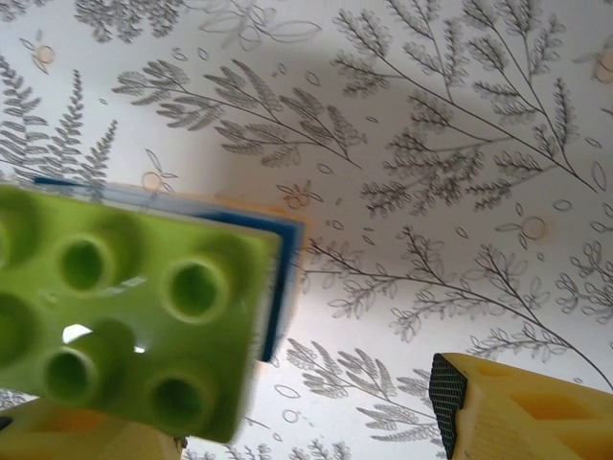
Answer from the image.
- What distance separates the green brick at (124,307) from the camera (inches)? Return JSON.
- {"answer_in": 2.2}
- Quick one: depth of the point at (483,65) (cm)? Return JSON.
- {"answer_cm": 14.5}
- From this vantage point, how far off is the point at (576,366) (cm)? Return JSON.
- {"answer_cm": 15.0}
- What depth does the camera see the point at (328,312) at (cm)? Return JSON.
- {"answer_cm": 15.9}
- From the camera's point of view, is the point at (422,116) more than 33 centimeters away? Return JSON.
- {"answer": false}
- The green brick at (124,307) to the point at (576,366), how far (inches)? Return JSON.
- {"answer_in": 6.7}
